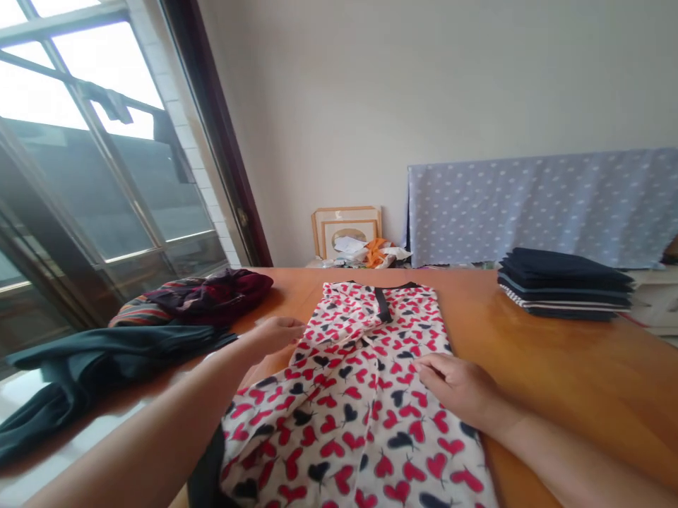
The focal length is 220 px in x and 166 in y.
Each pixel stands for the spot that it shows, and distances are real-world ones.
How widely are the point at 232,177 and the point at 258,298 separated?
1.057m

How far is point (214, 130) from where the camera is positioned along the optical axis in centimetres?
116.7

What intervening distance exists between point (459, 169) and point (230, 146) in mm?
1205

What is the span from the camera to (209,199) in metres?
1.429

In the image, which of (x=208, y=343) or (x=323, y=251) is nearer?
(x=208, y=343)

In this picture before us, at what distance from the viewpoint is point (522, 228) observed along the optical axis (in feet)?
3.932

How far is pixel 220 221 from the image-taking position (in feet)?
4.945

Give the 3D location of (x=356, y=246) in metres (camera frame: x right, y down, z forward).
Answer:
(0.115, -0.067, 1.480)

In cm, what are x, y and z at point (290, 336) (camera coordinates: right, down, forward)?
(-8.4, 19.2, 39.1)

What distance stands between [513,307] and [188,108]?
166.4 centimetres

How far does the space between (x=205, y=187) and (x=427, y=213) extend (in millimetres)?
1303

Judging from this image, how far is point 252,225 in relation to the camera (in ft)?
4.755

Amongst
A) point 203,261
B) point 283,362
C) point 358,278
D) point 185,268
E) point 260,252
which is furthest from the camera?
point 203,261

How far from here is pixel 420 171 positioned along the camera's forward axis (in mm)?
1140

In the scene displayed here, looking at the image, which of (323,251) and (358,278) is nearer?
(358,278)

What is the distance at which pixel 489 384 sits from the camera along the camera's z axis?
0.882 ft

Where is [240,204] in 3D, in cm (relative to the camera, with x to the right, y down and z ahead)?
(-58.5, -38.8, 137.1)

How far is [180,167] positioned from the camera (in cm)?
220.6

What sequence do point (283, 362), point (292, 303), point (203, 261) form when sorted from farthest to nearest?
point (203, 261), point (292, 303), point (283, 362)

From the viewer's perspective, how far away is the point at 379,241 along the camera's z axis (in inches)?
56.18

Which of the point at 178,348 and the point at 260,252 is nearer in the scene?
the point at 178,348

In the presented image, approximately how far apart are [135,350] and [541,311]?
82.9 cm

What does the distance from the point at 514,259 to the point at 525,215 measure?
0.889 metres
